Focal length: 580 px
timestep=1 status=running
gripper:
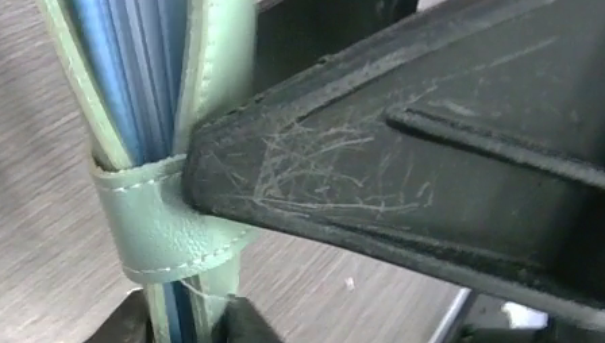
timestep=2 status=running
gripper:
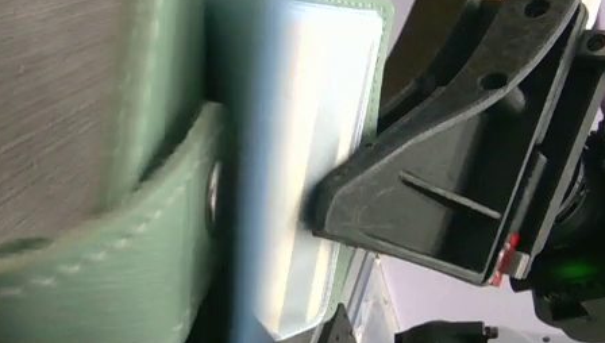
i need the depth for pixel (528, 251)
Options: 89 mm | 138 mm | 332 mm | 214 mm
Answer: 214 mm
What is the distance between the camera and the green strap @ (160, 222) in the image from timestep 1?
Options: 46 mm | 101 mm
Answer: 101 mm
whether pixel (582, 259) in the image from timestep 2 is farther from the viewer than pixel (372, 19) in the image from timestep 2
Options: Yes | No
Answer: Yes
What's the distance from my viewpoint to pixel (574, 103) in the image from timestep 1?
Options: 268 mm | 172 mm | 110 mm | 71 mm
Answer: 110 mm
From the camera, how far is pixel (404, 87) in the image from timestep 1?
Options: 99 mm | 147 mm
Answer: 99 mm
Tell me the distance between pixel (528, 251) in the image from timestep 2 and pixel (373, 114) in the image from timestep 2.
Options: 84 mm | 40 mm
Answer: 84 mm
